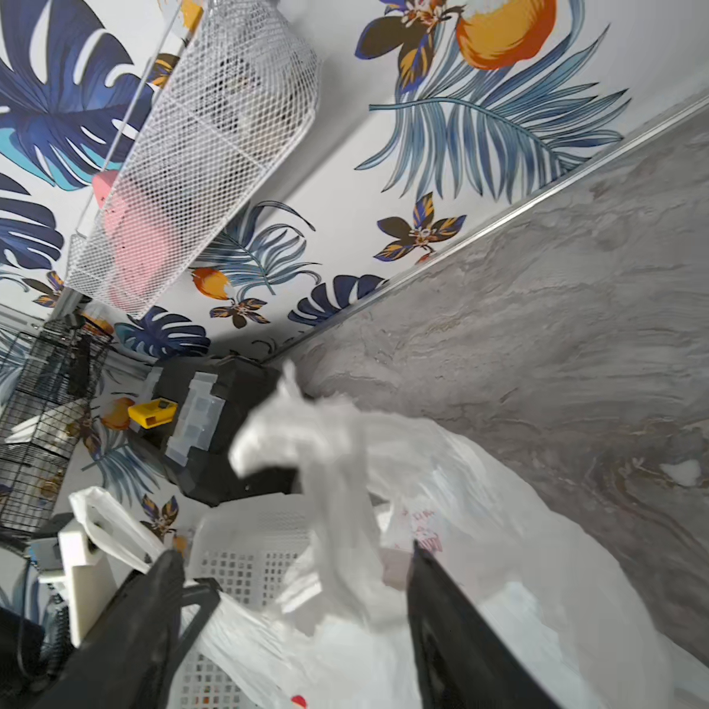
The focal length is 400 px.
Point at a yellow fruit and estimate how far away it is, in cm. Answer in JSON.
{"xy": [501, 28], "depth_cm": 37.6}
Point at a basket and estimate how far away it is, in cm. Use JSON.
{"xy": [237, 99], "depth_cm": 37.1}
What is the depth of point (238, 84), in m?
0.375
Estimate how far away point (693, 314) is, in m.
0.329
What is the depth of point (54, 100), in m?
0.457
